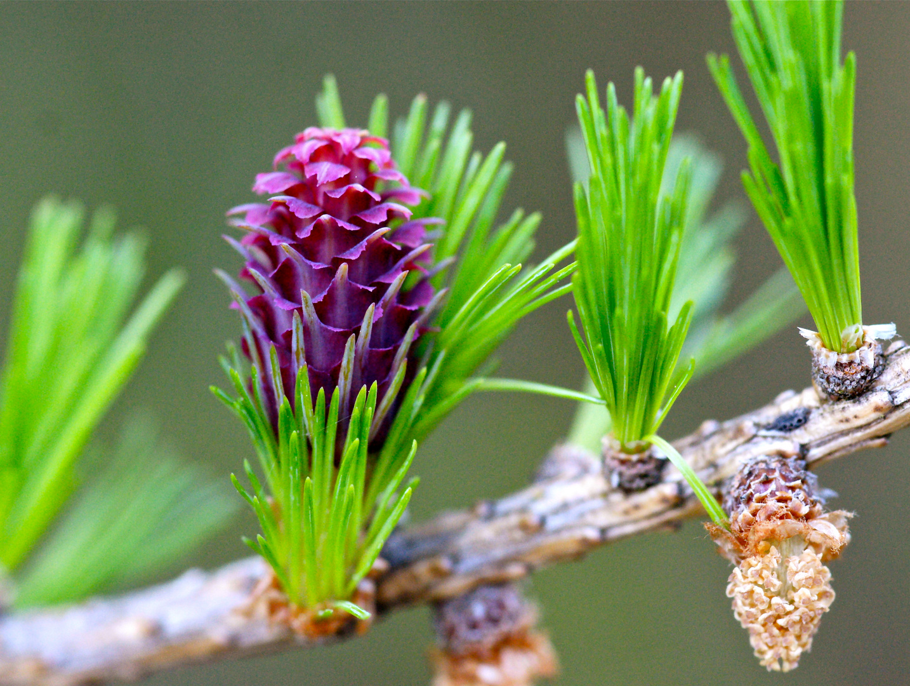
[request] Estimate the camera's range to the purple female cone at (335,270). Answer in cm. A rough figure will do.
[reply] Around 4 cm
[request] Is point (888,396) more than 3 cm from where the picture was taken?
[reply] Yes
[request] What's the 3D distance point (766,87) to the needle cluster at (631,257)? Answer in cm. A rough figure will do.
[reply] Around 1 cm
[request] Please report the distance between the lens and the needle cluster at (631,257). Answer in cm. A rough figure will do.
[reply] Around 4 cm
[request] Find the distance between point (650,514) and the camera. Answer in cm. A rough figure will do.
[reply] Around 5 cm
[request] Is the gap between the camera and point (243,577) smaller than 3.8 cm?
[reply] No
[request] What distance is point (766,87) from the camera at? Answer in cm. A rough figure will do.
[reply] Around 4 cm
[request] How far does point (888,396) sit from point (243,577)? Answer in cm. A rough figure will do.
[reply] Around 4 cm
